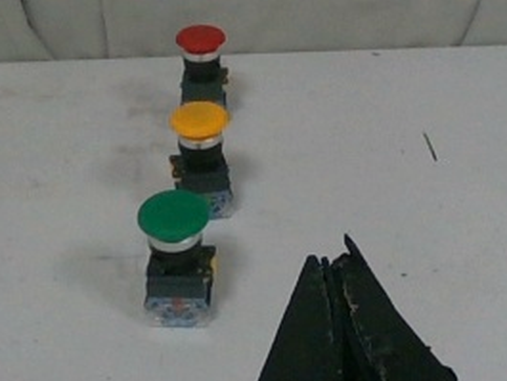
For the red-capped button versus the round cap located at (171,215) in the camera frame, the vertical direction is up.
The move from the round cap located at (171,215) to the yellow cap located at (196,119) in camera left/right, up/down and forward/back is 0.3 in right, 1.9 in up and 3.1 in forward.
